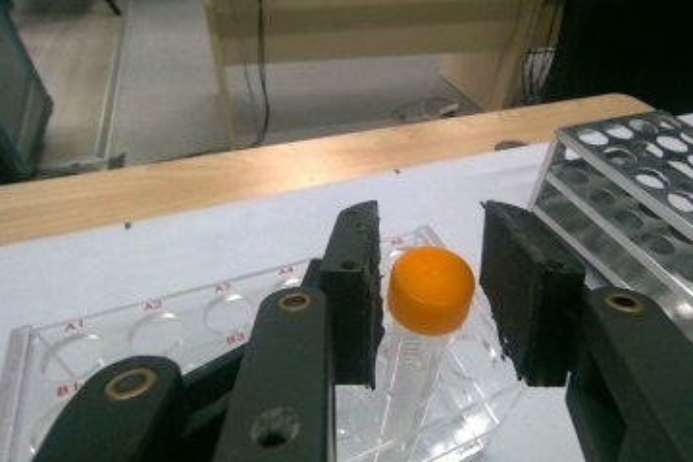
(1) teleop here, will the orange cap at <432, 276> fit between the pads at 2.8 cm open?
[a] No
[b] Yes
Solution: b
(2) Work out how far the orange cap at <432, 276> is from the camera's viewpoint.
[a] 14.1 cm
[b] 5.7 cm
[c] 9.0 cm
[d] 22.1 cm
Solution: c
